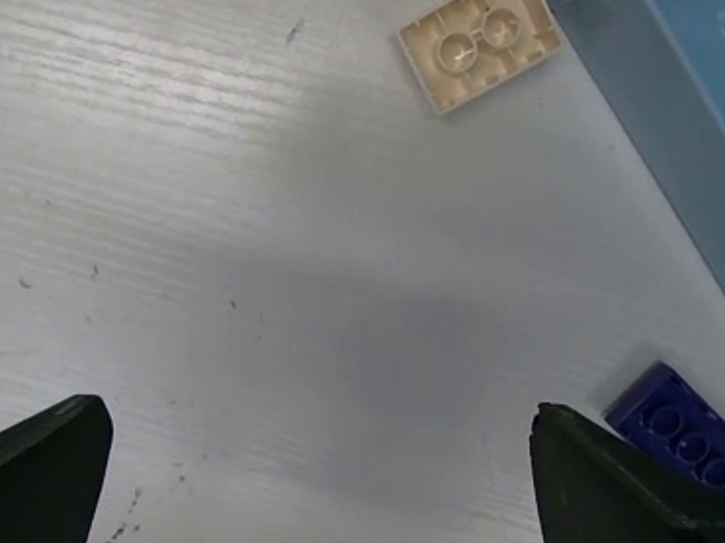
Question: What's the range from the camera to the spot at (352,524)?
A. 0.567 m
B. 0.301 m
C. 0.160 m
D. 0.085 m
Answer: B

Question: What's the range from the camera to the spot at (382,448)?
A. 0.296 m
B. 0.175 m
Answer: A

Question: What's the range from the camera to the spot at (63,475)?
A. 0.587 m
B. 0.124 m
C. 0.209 m
D. 0.350 m
Answer: B

